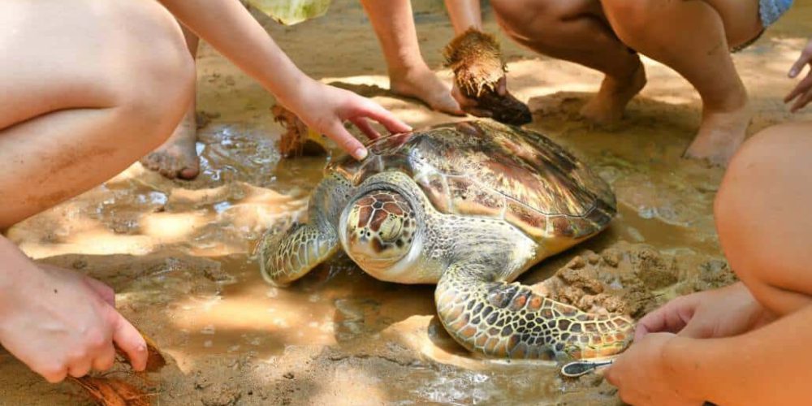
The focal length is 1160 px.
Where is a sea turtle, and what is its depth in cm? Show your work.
Pixel: (462, 234)
Edges: (313, 195), (631, 321)
Apparent size = √((631 − 313)² + (321 − 195)²) = 342 px
Actual size ≈ 51.2 cm
Depth = focal length × actual size / apparent size = 1160 × 51.2 / 342 = 173.7 cm
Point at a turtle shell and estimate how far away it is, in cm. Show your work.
Pixel: (494, 176)
Edges: (331, 164), (614, 205)
Apparent size = √((614 − 331)² + (205 − 164)²) = 286 px
Actual size ≈ 44.0 cm
Depth = focal length × actual size / apparent size = 1160 × 44.0 / 286 = 178.5 cm
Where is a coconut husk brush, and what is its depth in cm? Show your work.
Pixel: (484, 77)
Edges: (458, 36), (513, 124)
Apparent size = √((513 − 458)² + (124 − 36)²) = 104 px
Actual size ≈ 18.8 cm
Depth = focal length × actual size / apparent size = 1160 × 18.8 / 104 = 209.7 cm
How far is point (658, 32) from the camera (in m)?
1.966
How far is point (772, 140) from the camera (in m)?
1.238
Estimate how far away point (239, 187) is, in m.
2.031
